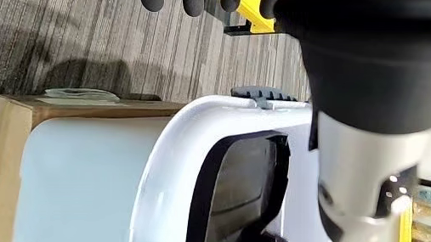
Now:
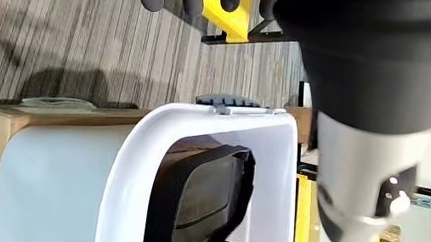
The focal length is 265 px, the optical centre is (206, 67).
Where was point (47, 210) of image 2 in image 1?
[71, 208]
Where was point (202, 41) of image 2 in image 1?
[225, 32]
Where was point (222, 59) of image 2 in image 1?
[245, 51]
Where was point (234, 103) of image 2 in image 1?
[271, 96]
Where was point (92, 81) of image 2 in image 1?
[115, 73]
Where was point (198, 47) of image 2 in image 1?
[221, 38]
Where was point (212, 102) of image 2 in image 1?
[248, 94]
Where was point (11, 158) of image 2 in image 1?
[34, 150]
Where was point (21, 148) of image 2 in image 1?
[44, 140]
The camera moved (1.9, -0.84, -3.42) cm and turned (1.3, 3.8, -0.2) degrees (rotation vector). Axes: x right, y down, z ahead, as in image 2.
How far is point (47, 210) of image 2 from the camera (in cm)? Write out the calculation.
In image 1: (71, 208)
Lens distortion: small
Without the rotation = (71, 208) rotated by (-1.3, -3.8, 0.2) degrees = (46, 221)
Parallax in y = 221 - 210 = 11 px
Pixels from centre = 221 - 67 = 154 px
Depth = (focal length * move down - pixels from centre * move ahead) / parallax = (265 * (-0.84) - 154 * (-3.42)) / 11 = (-222.6 - (-526.68)) / 11 = 304.08 / 11 = 27.6 cm
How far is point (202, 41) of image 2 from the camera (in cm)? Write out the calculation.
In image 1: (225, 32)
Lens distortion: small
Without the rotation = (225, 32) rotated by (-1.3, -3.8, 0.2) degrees = (207, 38)
Parallax in x = 207 - 202 = 5 px, too small to triangulate
Estimated depth: about 105.2 cm
